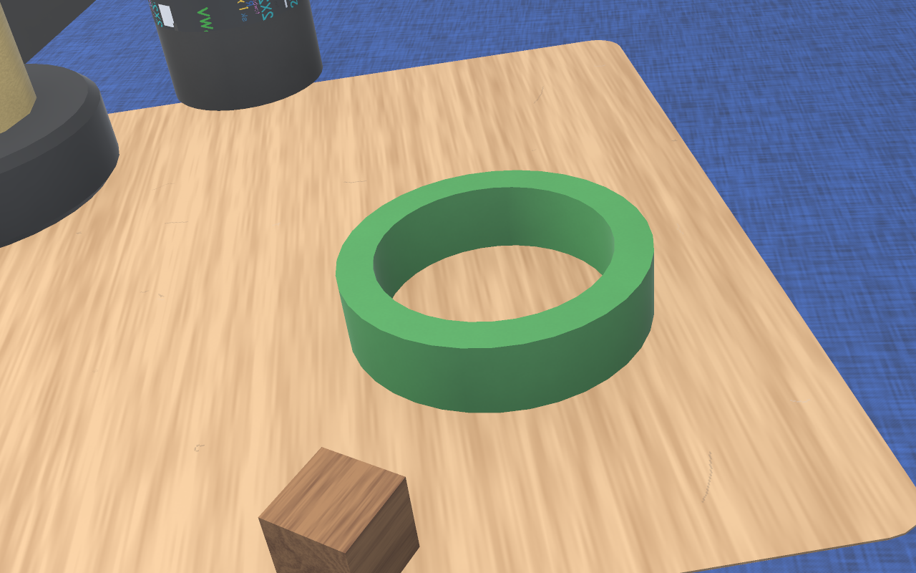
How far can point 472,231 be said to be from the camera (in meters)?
0.35

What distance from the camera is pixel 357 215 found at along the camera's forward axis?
38.8 centimetres

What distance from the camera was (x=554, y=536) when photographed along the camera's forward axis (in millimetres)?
248

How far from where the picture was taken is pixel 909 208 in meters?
0.35

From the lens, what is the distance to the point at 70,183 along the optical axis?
1.335ft

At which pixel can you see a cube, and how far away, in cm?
(340, 519), 22.7 cm

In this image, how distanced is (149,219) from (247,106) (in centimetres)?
10.1

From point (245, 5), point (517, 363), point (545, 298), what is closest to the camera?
point (517, 363)

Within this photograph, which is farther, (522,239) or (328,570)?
(522,239)

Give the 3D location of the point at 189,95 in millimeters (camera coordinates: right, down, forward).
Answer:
(-131, -93, 487)

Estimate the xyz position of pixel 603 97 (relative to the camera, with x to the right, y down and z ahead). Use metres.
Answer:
(0.065, -0.085, 0.448)

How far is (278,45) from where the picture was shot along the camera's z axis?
1.556 ft

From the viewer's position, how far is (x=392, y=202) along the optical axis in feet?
1.13

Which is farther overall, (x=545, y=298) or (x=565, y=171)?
(x=565, y=171)

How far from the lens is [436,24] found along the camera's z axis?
0.55 m

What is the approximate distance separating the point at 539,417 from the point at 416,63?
0.27 meters

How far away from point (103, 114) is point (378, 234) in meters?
0.17

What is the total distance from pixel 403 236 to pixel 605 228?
0.07m
